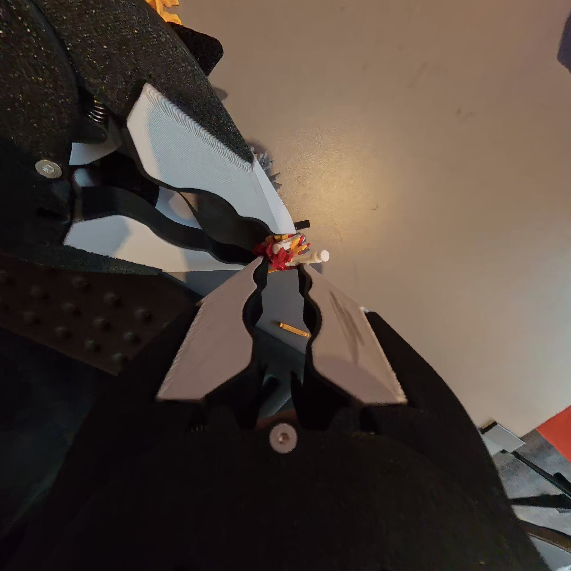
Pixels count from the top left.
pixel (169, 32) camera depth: 60 mm.
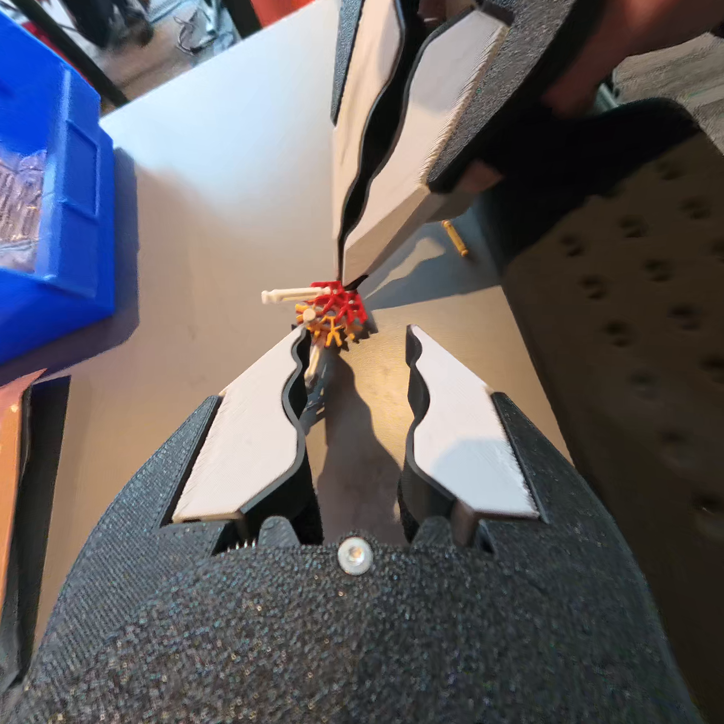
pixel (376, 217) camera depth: 121 mm.
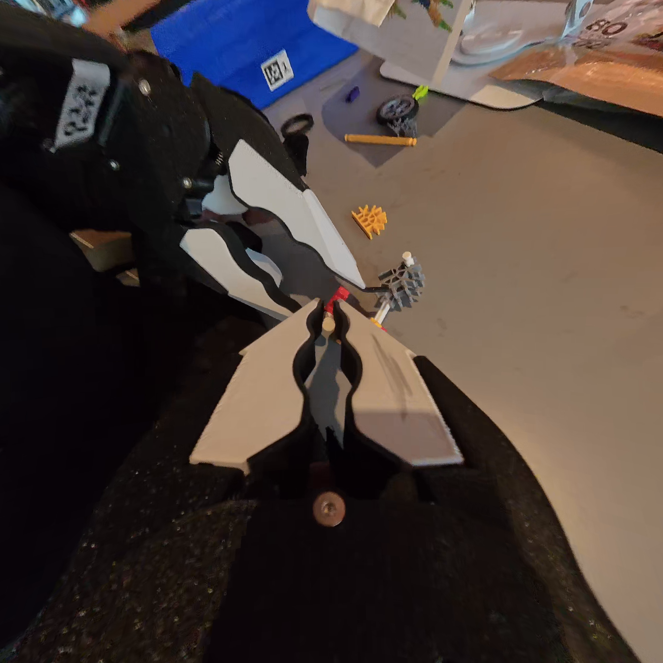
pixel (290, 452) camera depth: 69 mm.
